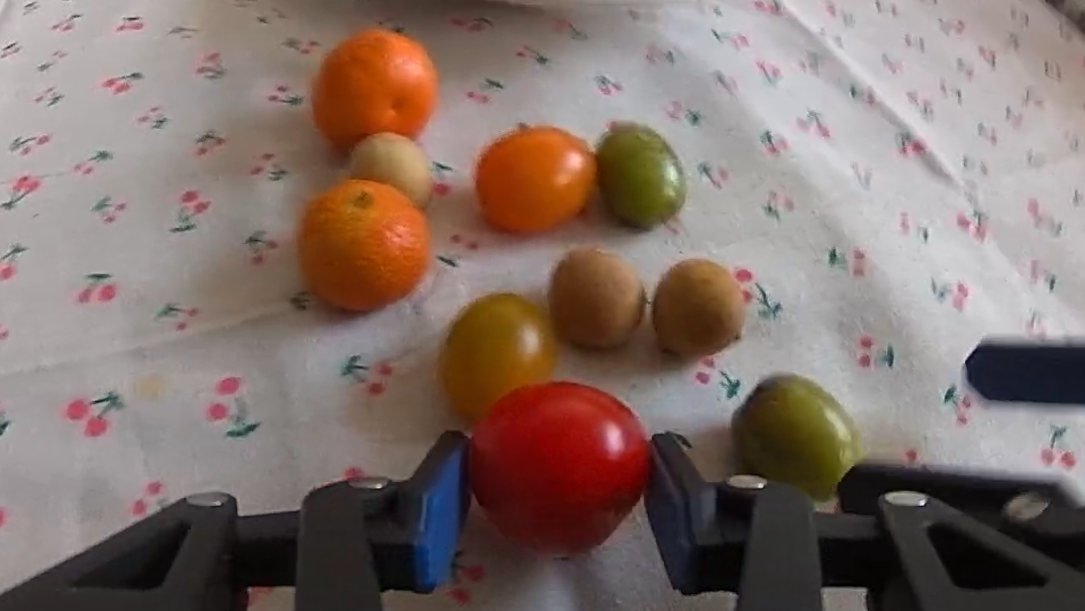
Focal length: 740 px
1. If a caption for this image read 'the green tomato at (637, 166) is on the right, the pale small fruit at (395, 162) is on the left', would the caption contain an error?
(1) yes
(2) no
(2) no
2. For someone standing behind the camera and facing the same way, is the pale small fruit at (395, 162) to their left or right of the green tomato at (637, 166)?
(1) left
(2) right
(1) left
